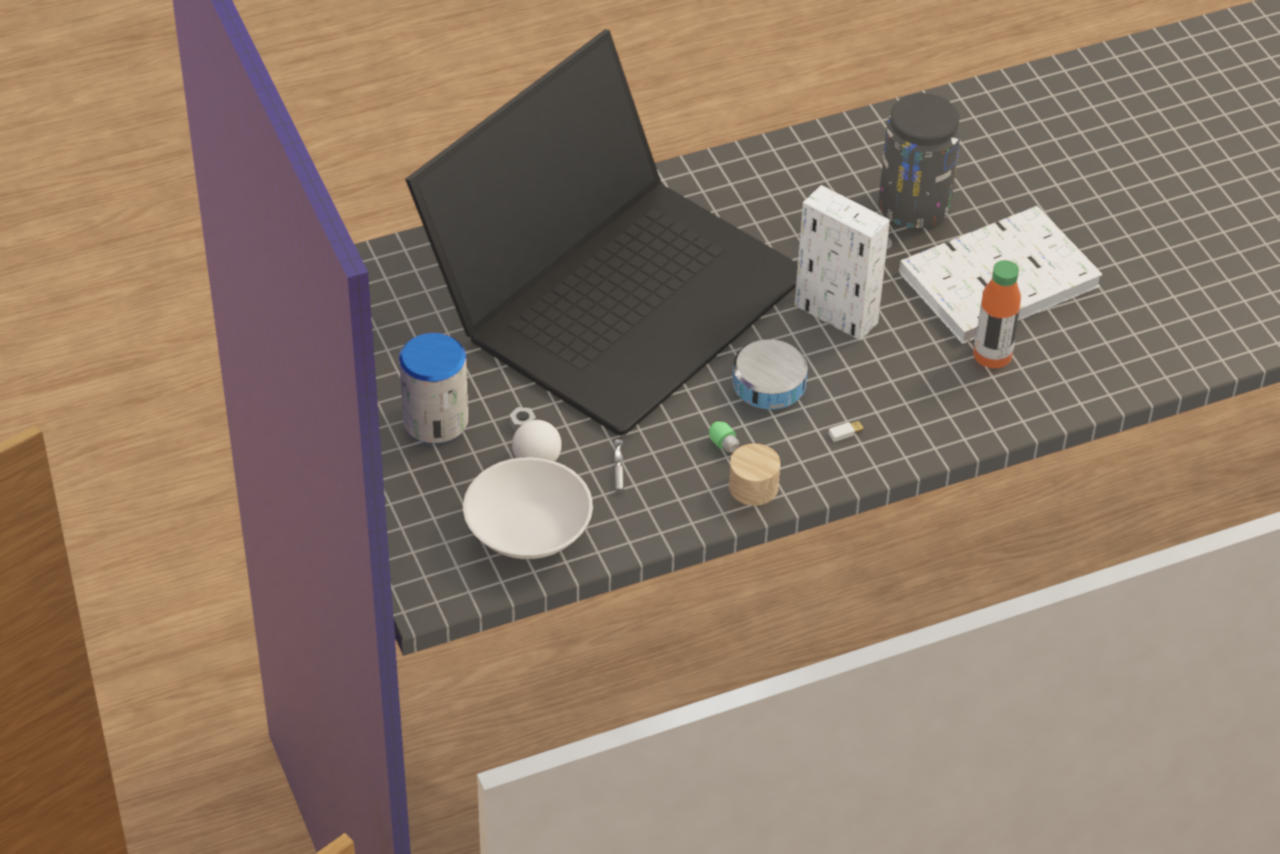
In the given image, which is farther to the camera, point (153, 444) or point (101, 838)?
point (153, 444)

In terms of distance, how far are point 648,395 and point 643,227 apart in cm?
27.6

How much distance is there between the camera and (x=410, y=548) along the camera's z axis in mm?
3127

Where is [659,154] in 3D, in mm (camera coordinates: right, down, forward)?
(34, -469, 4927)

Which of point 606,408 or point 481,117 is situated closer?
point 606,408

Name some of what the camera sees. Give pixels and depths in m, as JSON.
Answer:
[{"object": "book", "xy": [972, 259], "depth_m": 3.418}, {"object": "bottle", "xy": [998, 316], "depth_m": 3.264}]

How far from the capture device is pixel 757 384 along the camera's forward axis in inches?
128.11

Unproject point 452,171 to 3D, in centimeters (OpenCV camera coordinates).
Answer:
(-21.4, -29.1, 326.5)

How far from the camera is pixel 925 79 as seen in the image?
5072 millimetres

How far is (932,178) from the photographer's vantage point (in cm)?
341.5

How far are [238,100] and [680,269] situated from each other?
70.6 cm

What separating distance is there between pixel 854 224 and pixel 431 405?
521 mm

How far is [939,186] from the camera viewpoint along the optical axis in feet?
11.256

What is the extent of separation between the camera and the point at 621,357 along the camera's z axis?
10.862 ft

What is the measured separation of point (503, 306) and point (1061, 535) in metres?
1.322

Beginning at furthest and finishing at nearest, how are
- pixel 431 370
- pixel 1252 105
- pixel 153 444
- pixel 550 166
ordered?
pixel 153 444 → pixel 1252 105 → pixel 550 166 → pixel 431 370

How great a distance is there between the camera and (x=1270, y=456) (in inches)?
176.40

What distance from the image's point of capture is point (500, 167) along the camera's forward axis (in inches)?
130.59
